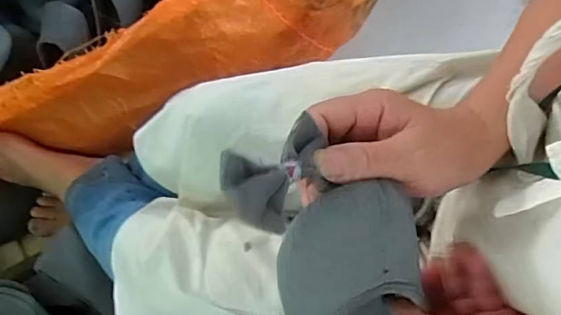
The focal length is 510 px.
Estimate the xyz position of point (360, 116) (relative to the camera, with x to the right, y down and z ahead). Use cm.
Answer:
(4.8, -2.5, 30.9)

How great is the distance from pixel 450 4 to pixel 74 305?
835 mm

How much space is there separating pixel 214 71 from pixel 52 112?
23.5cm

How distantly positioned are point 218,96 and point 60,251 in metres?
0.33

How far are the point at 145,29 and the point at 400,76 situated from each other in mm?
292

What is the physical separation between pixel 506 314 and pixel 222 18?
17.70 inches

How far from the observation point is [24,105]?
25.49 inches

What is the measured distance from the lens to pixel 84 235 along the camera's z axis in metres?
0.65

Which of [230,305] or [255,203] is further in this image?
[230,305]

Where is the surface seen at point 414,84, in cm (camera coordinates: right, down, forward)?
(12.1, -6.5, 46.5)

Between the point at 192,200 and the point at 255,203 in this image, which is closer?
the point at 255,203

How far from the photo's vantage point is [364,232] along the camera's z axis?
11.76 inches

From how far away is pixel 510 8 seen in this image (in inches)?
38.24

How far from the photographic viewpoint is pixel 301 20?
0.68 m

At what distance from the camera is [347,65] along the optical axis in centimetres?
49.8

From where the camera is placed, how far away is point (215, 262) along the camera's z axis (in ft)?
1.53

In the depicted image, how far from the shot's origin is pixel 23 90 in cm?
63.4

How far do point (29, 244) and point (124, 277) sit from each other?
1.486 feet

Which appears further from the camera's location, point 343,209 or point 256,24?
point 256,24

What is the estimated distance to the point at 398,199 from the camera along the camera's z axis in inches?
11.65

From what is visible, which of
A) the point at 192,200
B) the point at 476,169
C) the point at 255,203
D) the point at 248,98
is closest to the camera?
the point at 255,203

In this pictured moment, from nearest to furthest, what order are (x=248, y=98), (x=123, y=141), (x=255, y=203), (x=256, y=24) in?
(x=255, y=203) < (x=248, y=98) < (x=256, y=24) < (x=123, y=141)

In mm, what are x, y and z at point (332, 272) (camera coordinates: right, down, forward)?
(31, 69, 305)
